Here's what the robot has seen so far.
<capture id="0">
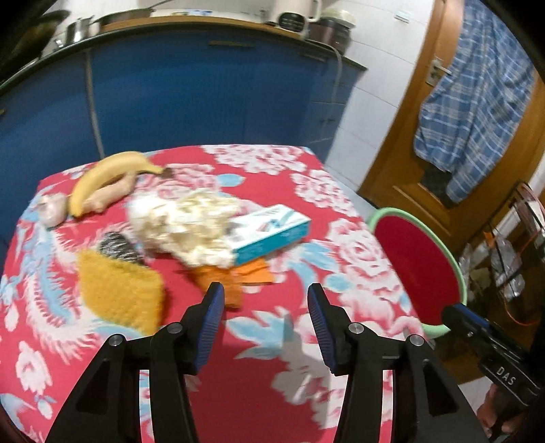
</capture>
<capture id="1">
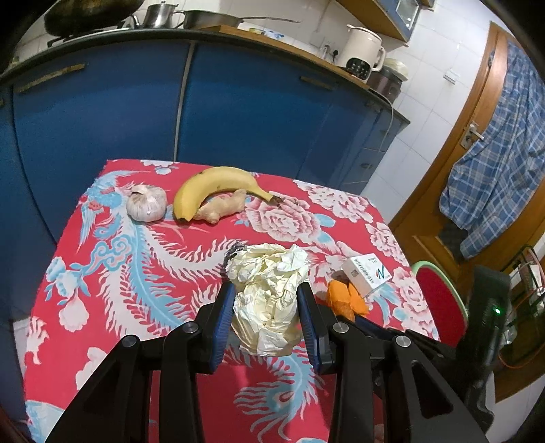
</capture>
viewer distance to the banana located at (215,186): 28.7 cm.
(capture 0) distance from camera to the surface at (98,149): 34.3 cm.
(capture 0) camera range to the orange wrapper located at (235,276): 17.9 cm.
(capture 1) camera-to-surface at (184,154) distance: 45.3 cm.
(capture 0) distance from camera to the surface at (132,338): 13.5 cm.
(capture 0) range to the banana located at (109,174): 22.8 cm.
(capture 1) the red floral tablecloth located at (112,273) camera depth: 17.5 cm.
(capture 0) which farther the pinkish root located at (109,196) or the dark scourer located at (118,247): The pinkish root.
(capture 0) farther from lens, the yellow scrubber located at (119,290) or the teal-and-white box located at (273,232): The teal-and-white box.
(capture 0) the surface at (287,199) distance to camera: 28.0 cm.
